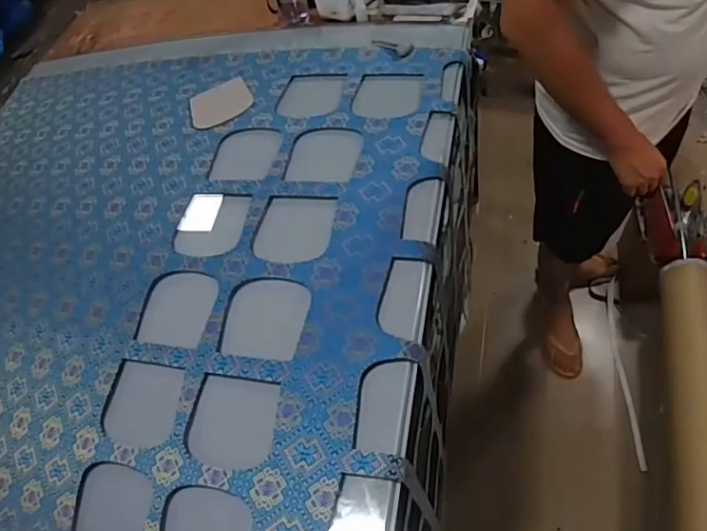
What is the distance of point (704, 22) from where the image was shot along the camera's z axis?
75.2 cm

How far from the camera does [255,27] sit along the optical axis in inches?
49.83

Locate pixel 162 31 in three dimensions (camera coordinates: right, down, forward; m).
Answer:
(-0.489, -0.571, 1.311)

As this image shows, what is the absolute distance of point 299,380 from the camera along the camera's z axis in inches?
29.20

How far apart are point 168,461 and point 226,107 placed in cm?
65.5

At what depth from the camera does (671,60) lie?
792mm

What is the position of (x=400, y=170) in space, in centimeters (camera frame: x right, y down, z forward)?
(7.2, -14.9, 91.0)

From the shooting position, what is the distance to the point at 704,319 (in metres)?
1.30

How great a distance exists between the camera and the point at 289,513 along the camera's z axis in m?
0.65

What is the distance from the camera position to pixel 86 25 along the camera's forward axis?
59.94 inches

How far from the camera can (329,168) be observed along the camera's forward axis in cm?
93.8

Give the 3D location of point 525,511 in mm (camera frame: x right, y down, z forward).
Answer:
(444, 662, 1423)

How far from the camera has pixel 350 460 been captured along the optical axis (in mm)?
671
